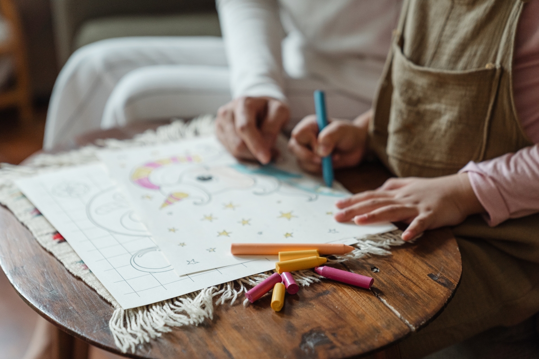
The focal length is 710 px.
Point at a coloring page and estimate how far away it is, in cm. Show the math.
Location: (225, 201)
Opposite edges: (111, 175), (393, 227)
Size in pixels = √((393 - 111)² + (227 - 175)²) = 287 px
Actual size ≈ 25.2 cm
Distance = focal length · actual size / size in pixels = 710 · 25.2 / 287 = 62.3 cm
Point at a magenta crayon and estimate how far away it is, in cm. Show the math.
Location: (345, 277)
Opposite edges: (314, 269), (372, 283)
Size in pixels = √((372 - 314)² + (283 - 269)²) = 60 px
Actual size ≈ 4.3 cm
Distance = focal length · actual size / size in pixels = 710 · 4.3 / 60 = 50.9 cm
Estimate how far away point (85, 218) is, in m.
0.592
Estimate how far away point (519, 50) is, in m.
0.581
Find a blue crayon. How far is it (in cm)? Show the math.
Location: (320, 126)
Opposite edges: (318, 89), (329, 186)
Size in pixels = √((329 - 318)² + (186 - 89)²) = 98 px
Actual size ≈ 9.2 cm
Distance = focal length · actual size / size in pixels = 710 · 9.2 / 98 = 66.7 cm
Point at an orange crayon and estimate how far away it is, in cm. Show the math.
Location: (288, 247)
Opposite edges: (230, 248), (353, 247)
Size in pixels = √((353 - 230)² + (248 - 247)²) = 123 px
Actual size ≈ 9.4 cm
Distance = focal length · actual size / size in pixels = 710 · 9.4 / 123 = 54.3 cm
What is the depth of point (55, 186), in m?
0.641
